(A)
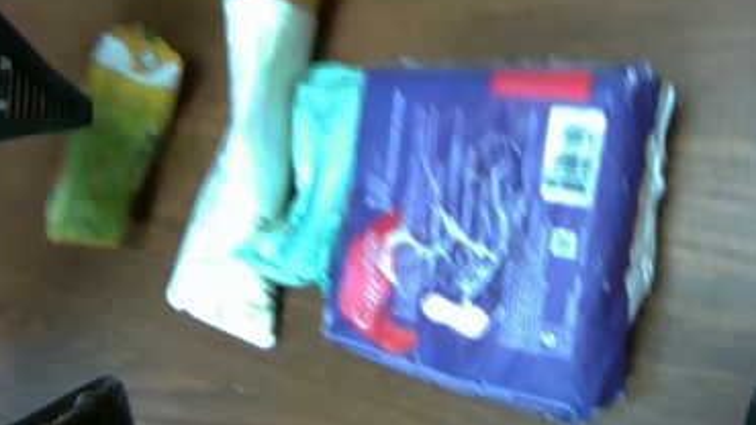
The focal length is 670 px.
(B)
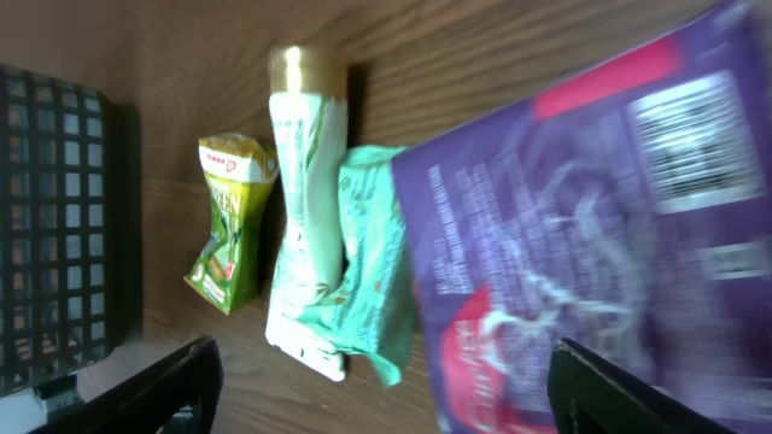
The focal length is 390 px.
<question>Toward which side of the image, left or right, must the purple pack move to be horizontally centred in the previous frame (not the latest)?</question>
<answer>left</answer>
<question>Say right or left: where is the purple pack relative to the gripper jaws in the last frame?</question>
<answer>right</answer>
